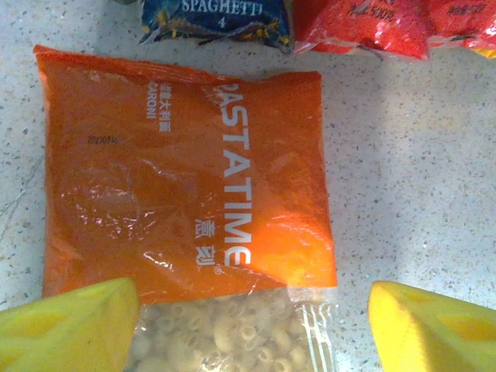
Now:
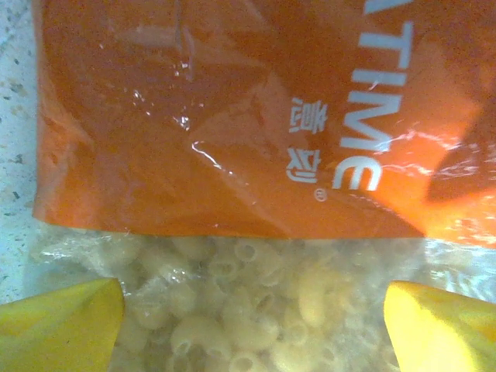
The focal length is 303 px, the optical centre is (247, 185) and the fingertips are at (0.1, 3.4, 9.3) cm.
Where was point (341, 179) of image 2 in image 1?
[228, 260]
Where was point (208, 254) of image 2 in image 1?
[155, 315]
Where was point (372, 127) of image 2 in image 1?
[240, 230]
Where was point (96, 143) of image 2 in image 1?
[86, 260]
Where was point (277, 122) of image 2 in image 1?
[188, 233]
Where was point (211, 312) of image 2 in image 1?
[160, 351]
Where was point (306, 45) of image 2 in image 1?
[198, 194]
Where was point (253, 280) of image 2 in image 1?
[184, 328]
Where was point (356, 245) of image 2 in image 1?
[245, 297]
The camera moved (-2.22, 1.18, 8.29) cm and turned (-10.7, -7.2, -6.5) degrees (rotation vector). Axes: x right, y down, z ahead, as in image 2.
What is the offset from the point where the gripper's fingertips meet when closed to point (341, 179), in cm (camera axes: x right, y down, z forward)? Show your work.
Same point in image 1: (228, 260)
Lens distortion: small
Corrected for the turn = (228, 260) rotated by (10.7, 7.2, 6.5) degrees = (261, 202)
Shift in x = 261 - 341 = -80 px
Pixels from centre = 261 - 247 = 14 px
Depth = (focal length * move right - pixels from centre * move ahead) / shift = (303 * (-2.22) - 14 * 8.29) / (-80) = (-672.66 - 116.06) / (-80) = -788.72 / (-80) = 9.9 cm
Right of the camera = (x - centre x) * depth / focal length = (341 - 247) * 9.9 / 303 = 3.1 cm
Down from the camera = (y - centre y) * depth / focal length = (179 - 185) * 9.9 / 303 = -0.2 cm
Offset = (right, down, depth) - fingertips = (3.1, -0.2, 9.9) - (0.1, 3.4, 9.3) = (3.0, -3.6, 0.6) cm
Would the fingertips close on that exact spot? no
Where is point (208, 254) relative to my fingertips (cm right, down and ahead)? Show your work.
Same point in image 1: (155, 315)
Lens distortion: small, but the parallax is too slight for a reliable depth
Estimated depth: about 9.9 cm
Right of the camera = (x - centre x) * depth / focal length = (208 - 247) * 9.9 / 303 = -1.3 cm
Down from the camera = (y - centre y) * depth / focal length = (254 - 185) * 9.9 / 303 = 2.3 cm
Offset = (right, down, depth) - fingertips = (-1.3, 2.3, 9.9) - (0.1, 3.4, 9.3) = (-1.4, -1.1, 0.6) cm
Would the fingertips close on that exact spot? maybe
